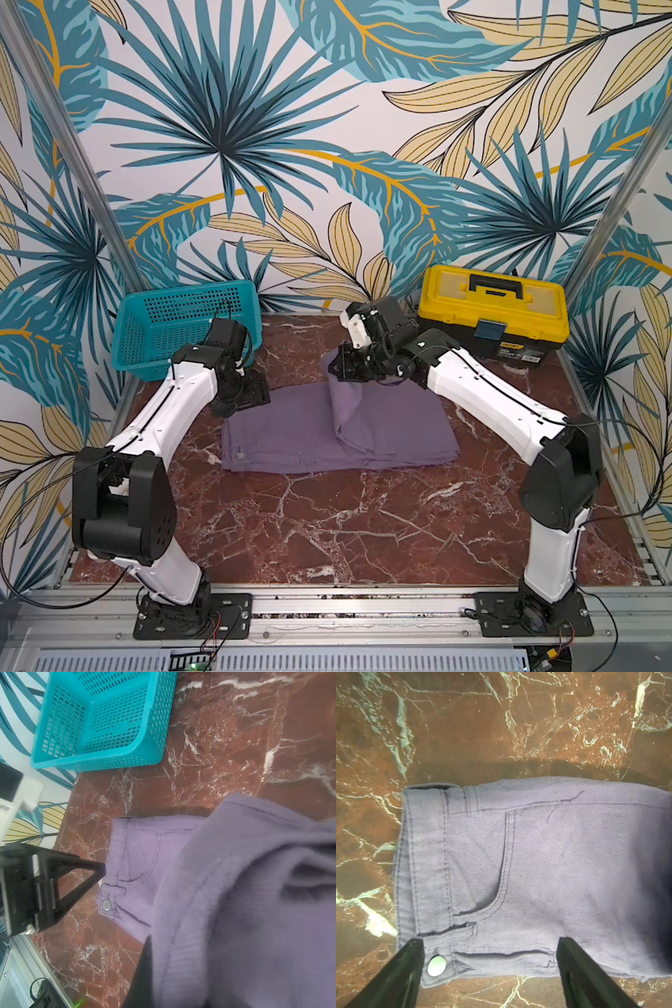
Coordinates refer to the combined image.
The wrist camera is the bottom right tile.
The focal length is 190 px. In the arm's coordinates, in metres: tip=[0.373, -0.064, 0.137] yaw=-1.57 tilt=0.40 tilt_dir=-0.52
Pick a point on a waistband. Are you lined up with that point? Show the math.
Waistband: at (422, 861)
Going straight down, the gripper lands at: (470, 880)
Error right in the image ≈ -0.045 m
Error up in the image ≈ 0.020 m
Image right, in the arm's axes = (cos(yaw), sin(yaw)) = (cos(-1.57), sin(-1.57)) = (0.001, -1.000)
Image up, in the arm's axes = (-sin(yaw), cos(yaw)) = (1.000, 0.001)
Move = error right × image right + error up × image up = -0.045 × (0.001, -1.000) + 0.020 × (1.000, 0.001) = (0.020, 0.045) m
Target = tip + move = (0.373, -0.064) + (0.020, 0.045) = (0.393, -0.019) m
Length of the move = √(0.020² + 0.045²) = 0.049 m
Lined up (within 0.02 m)? 0.049 ≥ 0.02, so no
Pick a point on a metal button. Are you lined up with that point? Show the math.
Metal button: at (436, 965)
Going straight down, the gripper lands at: (470, 880)
Error right in the image ≈ -0.036 m
Error up in the image ≈ -0.079 m
Image right, in the arm's axes = (cos(yaw), sin(yaw)) = (cos(-1.57), sin(-1.57)) = (0.001, -1.000)
Image up, in the arm's axes = (-sin(yaw), cos(yaw)) = (1.000, 0.001)
Move = error right × image right + error up × image up = -0.036 × (0.001, -1.000) + (-0.079) × (1.000, 0.001) = (-0.079, 0.036) m
Target = tip + move = (0.373, -0.064) + (-0.079, 0.036) = (0.294, -0.028) m
Length of the move = √((-0.079)² + 0.036²) = 0.087 m
Lined up (within 0.02 m)? 0.087 ≥ 0.02, so no
